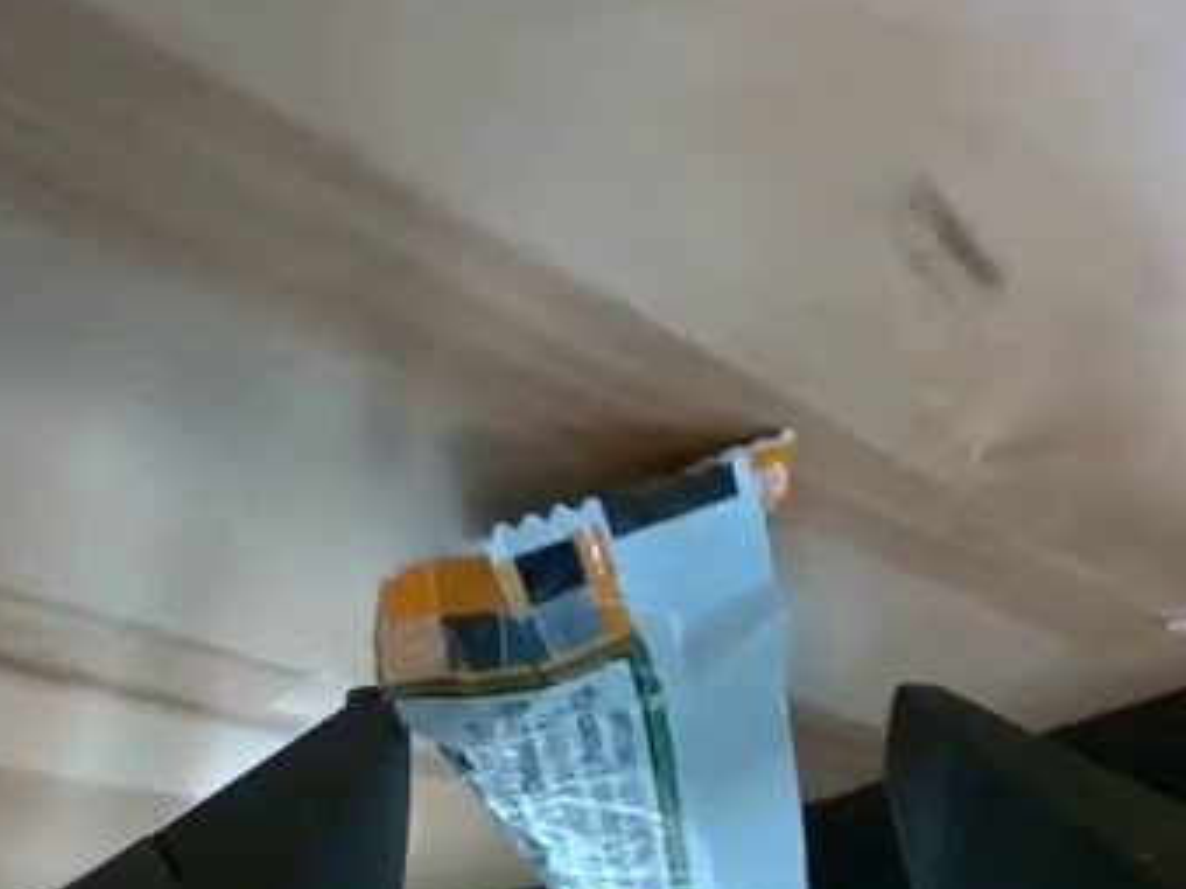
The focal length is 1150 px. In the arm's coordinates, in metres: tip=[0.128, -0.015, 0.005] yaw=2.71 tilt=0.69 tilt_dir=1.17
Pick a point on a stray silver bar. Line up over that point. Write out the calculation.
Stray silver bar: at (617, 743)
Where the gripper would land: (677, 747)
Gap right in the picture: about -0.005 m
Gap up in the picture: about 0.004 m
Picture right, in the arm's axes = (cos(yaw), sin(yaw)) = (cos(2.71), sin(2.71)) = (-0.908, 0.418)
Picture up, in the arm's axes = (-sin(yaw), cos(yaw)) = (-0.418, -0.908)
Move = gap right * picture right + gap up * picture up = -0.005 * (-0.908, 0.418) + 0.004 * (-0.418, -0.908) = (0.003, -0.006) m
New position = tip + move = (0.128, -0.015) + (0.003, -0.006) = (0.131, -0.021) m
Distance to move = sqrt(0.003^2 + (-0.006)^2) = 0.007 m
Lined up already (within 0.02 m)? 0.007 < 0.02, so yes
